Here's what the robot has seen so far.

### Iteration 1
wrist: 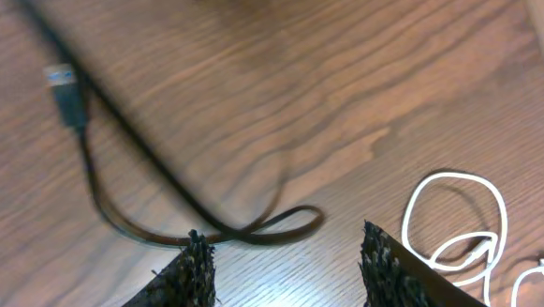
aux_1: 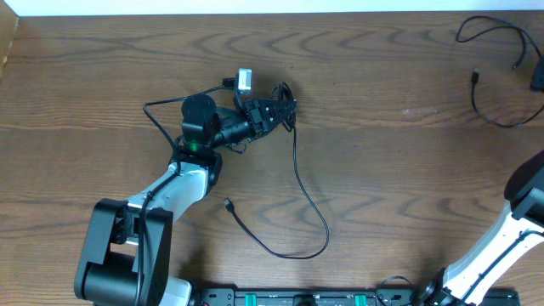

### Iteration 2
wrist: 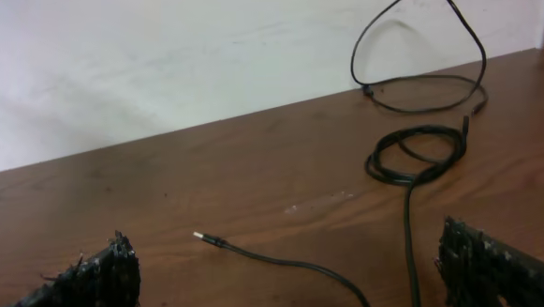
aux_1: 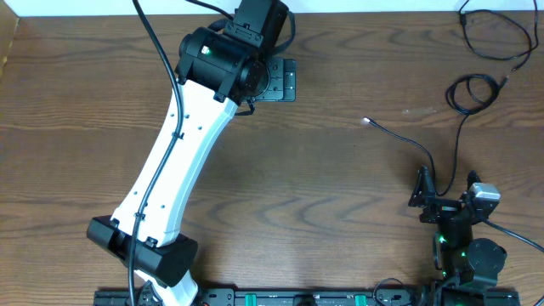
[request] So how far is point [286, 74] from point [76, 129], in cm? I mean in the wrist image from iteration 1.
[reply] 15.2
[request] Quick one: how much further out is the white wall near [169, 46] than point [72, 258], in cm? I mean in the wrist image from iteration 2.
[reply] 17.9
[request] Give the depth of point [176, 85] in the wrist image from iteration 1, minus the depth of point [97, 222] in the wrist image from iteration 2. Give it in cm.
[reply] -20.9
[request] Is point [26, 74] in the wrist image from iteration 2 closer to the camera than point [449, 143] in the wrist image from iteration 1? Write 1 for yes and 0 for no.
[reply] 0
